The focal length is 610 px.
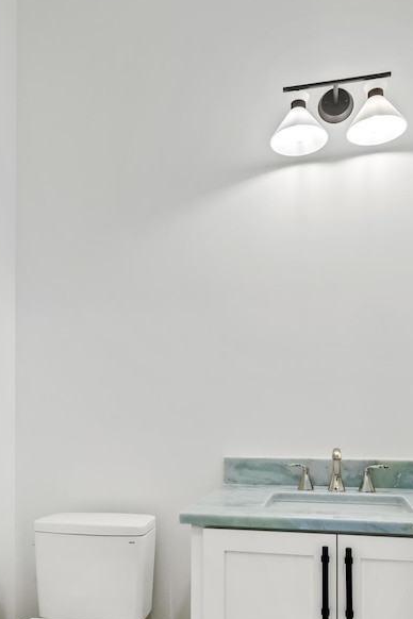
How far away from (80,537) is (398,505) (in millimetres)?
1000

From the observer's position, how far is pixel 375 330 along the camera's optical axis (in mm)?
2023

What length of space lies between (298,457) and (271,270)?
64 centimetres

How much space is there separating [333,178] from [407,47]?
0.48 meters

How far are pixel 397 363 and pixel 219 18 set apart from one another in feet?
4.51

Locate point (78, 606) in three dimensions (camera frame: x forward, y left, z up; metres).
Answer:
(1.89, 0.41, -0.96)

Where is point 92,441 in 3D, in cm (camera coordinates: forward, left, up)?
(221, 42, -49)

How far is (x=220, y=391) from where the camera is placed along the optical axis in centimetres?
212

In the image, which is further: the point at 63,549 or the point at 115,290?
the point at 115,290

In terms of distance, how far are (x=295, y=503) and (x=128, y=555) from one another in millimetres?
563

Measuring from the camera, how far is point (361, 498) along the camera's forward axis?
1.85m

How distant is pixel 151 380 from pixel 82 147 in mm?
921

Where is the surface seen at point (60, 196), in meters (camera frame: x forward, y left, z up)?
(2.38, 0.55, 0.42)

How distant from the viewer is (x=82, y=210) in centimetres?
235

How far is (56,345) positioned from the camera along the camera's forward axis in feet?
7.52

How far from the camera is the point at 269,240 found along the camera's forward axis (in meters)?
2.15

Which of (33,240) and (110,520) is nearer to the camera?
(110,520)

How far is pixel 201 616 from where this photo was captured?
1470mm

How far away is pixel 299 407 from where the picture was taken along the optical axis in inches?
80.5

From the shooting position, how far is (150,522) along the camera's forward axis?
77.4 inches
